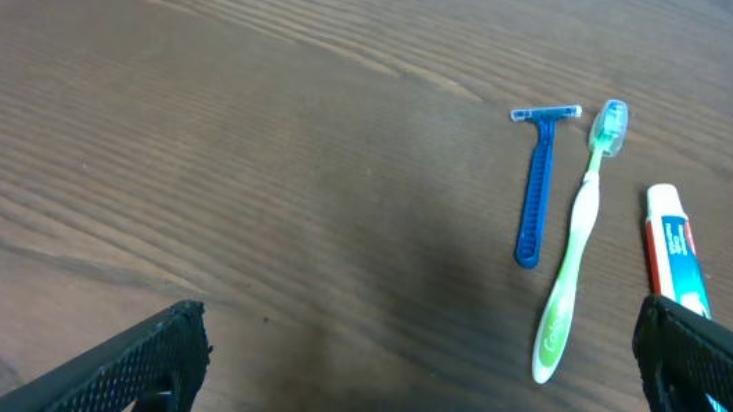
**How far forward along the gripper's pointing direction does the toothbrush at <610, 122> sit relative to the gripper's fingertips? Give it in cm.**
20 centimetres

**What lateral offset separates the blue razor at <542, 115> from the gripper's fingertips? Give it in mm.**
right by 87 millimetres

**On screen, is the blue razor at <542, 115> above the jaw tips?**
yes

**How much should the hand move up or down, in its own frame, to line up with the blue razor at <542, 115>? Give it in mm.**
down by 30 millimetres

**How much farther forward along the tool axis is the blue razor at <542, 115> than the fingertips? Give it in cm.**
21 centimetres

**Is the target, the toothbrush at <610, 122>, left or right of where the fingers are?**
right

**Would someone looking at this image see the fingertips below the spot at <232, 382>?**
no

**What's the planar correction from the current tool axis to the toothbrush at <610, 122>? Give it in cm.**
right by 13 centimetres; down by 3 centimetres

